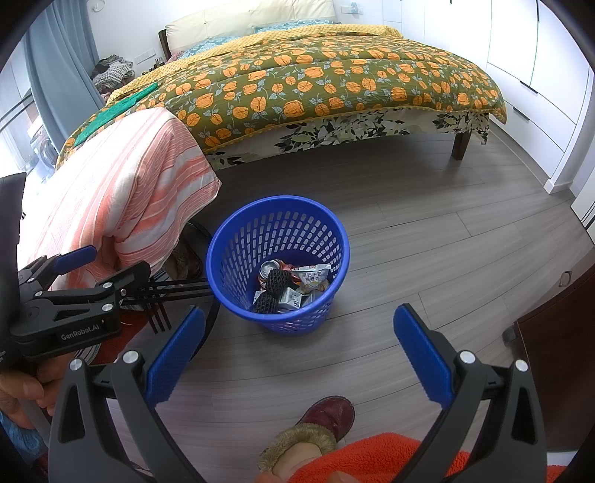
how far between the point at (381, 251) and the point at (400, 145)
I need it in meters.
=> ~0.627 meters.
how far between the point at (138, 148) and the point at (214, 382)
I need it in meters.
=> ~0.568 meters.
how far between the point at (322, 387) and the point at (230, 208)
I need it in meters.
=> ~0.674 meters.
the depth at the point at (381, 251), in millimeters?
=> ~654 millimeters.
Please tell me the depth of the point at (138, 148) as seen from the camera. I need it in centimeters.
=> ~26.2 centimeters.
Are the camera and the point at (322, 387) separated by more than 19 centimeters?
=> Yep.
